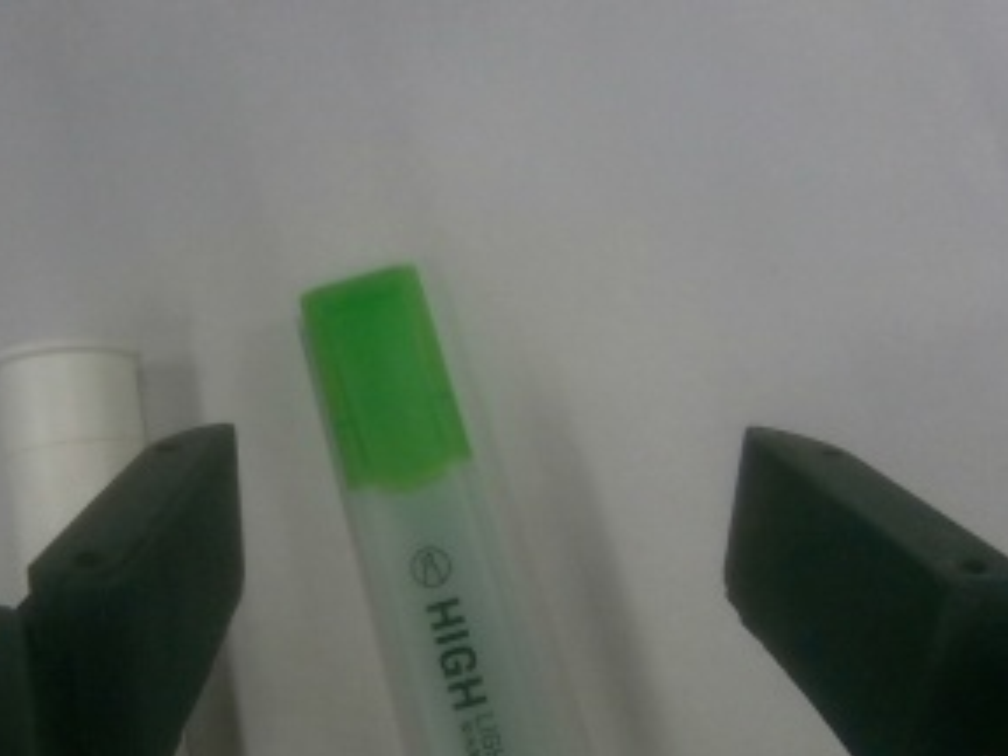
For the white tube at 68,379 to have a smaller x coordinate than the bright green cap at 369,316, which way must the x-axis increase across the image: left or right? Answer: Right
If the white tube at 68,379 were nudged slightly to the right from the camera's view, would the white tube at 68,379 and the green highlighter at 495,754 end up further apart or closer together? Answer: Closer together
